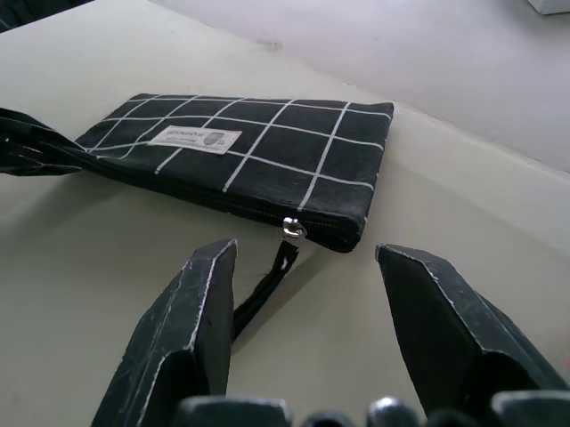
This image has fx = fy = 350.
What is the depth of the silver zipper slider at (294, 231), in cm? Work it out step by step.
Real size ≈ 1.1 cm
Endpoints: (282, 226), (306, 237)
Apparent size = sqrt((306 - 282)^2 + (237 - 226)^2) = 26 px
Depth = focal length * real size / apparent size = 350 * 1.1 / 26 = 14.8 cm
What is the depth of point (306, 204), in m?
0.155
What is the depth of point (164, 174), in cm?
18.6
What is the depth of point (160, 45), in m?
0.379
